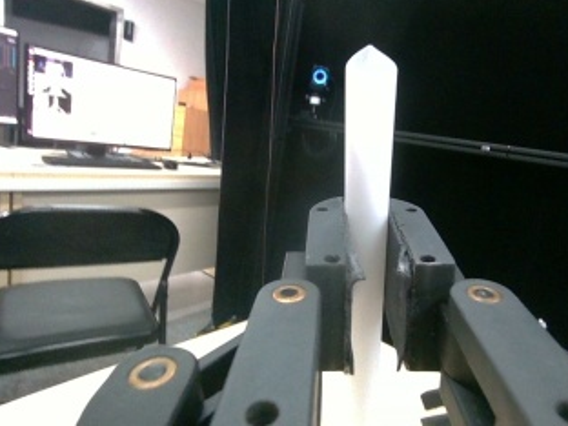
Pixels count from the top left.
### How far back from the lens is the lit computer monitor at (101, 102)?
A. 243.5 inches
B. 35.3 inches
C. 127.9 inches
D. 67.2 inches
D

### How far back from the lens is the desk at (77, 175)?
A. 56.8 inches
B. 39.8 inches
A

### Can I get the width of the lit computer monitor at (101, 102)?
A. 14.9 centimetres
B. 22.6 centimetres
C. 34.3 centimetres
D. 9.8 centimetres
C

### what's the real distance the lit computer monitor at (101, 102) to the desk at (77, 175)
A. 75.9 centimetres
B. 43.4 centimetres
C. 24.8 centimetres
B

